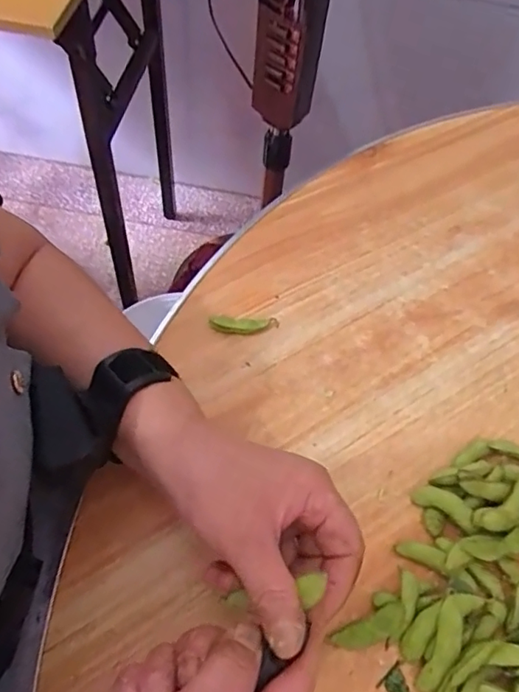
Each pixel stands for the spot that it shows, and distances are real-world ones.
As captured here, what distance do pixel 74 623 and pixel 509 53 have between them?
1.49 m

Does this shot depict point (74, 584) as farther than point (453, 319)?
No

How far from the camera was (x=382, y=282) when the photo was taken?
482 millimetres

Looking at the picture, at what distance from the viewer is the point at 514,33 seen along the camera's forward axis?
4.136 feet

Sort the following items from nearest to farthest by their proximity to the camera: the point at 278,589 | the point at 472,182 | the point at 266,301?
the point at 278,589 < the point at 266,301 < the point at 472,182

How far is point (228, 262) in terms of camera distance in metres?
0.47

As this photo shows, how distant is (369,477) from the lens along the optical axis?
1.245 feet

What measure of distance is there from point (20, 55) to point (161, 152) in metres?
0.44

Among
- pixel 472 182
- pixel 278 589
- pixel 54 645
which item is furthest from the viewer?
pixel 472 182

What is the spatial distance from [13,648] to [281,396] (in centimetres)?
23.0

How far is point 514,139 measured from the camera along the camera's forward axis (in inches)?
23.93

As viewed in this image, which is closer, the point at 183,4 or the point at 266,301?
the point at 266,301

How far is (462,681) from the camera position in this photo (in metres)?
0.30

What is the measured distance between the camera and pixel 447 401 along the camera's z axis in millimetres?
413

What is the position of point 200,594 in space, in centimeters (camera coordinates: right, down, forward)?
(-3.6, 15.3, 33.4)

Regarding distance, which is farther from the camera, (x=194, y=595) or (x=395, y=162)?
(x=395, y=162)

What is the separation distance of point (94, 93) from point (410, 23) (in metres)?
0.87

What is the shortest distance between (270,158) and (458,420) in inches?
31.07

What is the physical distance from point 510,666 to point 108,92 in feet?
3.37

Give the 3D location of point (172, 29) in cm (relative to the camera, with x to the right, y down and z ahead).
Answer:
(-21.6, -78.0, 140.4)

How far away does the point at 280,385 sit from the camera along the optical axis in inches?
16.36

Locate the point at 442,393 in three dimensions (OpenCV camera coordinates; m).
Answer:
(0.139, 0.036, 0.418)

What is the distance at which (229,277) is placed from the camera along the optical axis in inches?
18.34
